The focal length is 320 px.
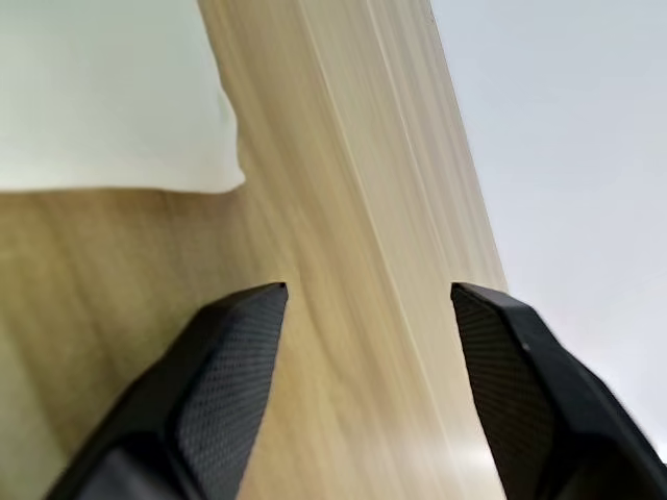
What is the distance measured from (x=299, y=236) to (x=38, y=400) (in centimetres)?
9.6

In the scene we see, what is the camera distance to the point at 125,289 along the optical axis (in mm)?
78

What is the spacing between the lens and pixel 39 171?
0.070 metres

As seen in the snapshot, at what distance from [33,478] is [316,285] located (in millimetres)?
101

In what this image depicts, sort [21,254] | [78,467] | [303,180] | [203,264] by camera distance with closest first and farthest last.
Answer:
[78,467]
[21,254]
[203,264]
[303,180]

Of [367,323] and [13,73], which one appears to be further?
[367,323]

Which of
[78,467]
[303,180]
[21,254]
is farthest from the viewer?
[303,180]

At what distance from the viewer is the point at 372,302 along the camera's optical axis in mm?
184

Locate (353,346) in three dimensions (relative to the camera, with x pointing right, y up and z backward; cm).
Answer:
(0.8, -3.9, -15.9)

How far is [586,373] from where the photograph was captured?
0.196ft

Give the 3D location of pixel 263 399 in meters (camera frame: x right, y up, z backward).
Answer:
(-0.019, -0.034, -0.081)

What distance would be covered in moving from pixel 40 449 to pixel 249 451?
0.043 meters

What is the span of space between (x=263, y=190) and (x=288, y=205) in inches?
0.59

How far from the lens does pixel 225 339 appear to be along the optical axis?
63 mm

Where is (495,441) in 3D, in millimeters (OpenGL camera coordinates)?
(35, -39, -71)

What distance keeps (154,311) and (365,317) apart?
113 millimetres

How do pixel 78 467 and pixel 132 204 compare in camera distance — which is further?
pixel 132 204

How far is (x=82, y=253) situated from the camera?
0.241 feet

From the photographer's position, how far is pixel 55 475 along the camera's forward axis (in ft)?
0.217

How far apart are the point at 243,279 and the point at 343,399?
0.075m

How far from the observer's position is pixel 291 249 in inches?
5.19

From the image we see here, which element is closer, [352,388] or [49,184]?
[49,184]

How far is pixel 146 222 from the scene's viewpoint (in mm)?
83
